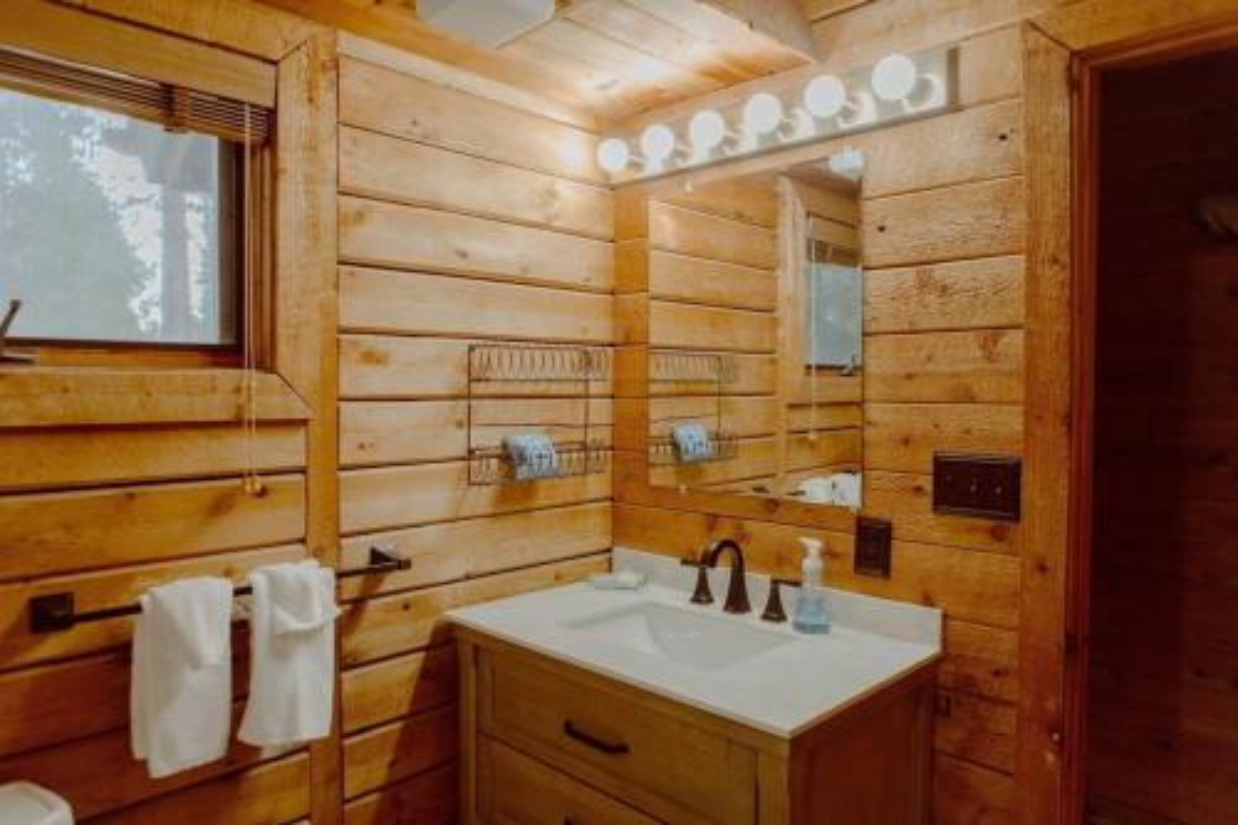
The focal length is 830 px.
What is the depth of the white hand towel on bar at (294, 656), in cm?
153.2
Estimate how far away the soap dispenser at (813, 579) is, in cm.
181.2
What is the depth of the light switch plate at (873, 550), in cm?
179.3
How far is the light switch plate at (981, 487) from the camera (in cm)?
163.3
